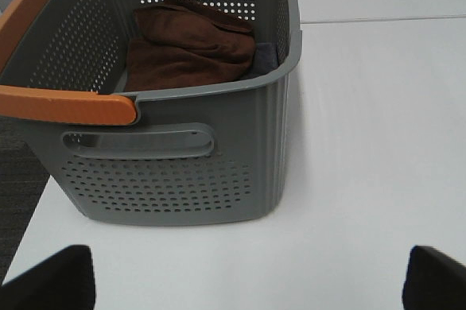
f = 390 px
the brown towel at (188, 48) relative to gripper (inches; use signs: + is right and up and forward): [-3.0, 1.5, 17.3]
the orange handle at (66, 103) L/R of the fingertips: left
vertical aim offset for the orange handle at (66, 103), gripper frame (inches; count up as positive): 0.8
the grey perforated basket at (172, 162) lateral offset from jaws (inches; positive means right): -2.4
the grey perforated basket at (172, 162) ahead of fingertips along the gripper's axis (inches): 7.9
